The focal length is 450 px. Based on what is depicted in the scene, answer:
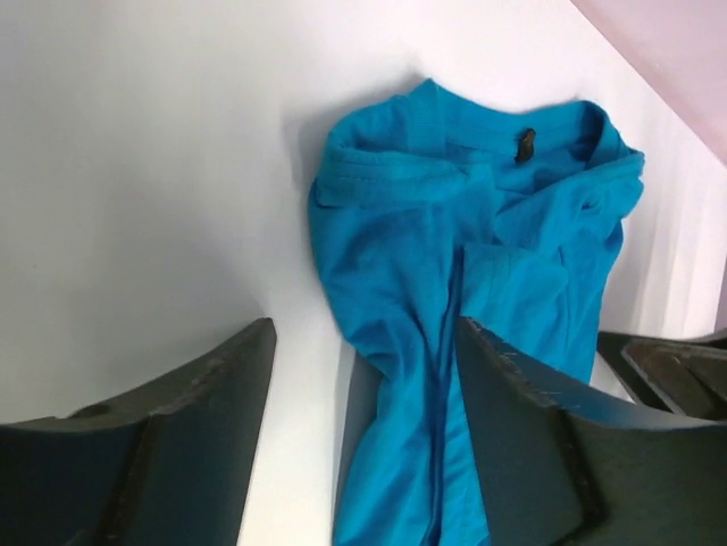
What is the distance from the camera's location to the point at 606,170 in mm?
245

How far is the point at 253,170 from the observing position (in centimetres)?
14.5

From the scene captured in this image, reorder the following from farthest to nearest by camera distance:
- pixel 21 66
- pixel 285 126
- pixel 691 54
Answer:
pixel 691 54 → pixel 285 126 → pixel 21 66

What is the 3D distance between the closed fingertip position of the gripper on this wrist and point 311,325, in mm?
25

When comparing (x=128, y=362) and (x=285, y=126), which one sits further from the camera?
(x=285, y=126)

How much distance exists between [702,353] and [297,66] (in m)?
0.297

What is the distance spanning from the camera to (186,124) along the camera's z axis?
0.426 ft

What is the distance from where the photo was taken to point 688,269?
481 mm

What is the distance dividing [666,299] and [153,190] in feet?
1.594

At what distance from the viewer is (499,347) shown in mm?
112

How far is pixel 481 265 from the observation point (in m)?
0.183

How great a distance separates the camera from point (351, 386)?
185mm

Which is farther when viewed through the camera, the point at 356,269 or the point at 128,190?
the point at 356,269

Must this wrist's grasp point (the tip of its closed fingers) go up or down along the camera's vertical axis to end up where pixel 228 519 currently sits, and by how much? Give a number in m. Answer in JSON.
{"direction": "down", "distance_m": 0.040}

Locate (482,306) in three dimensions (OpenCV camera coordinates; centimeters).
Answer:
(4.9, 1.4, 18.6)

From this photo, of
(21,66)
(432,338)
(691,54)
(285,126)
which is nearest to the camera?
(21,66)

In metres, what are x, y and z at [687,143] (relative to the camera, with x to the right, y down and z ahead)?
(0.316, -0.125, 0.429)

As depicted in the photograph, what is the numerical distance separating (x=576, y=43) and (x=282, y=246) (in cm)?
23.8

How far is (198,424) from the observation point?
8.4 cm

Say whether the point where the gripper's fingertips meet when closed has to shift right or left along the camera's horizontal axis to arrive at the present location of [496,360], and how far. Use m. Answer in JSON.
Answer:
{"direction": "right", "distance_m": 0.033}

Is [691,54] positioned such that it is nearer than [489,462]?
No

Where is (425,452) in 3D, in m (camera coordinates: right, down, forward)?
(0.027, 0.083, 0.202)

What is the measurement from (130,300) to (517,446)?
0.106 m

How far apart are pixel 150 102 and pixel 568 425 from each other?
12.8 cm

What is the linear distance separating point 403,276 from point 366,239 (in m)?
0.023

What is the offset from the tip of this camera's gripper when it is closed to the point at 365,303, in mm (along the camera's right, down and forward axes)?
(2, -6, 22)

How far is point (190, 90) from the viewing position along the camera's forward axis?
0.130 m
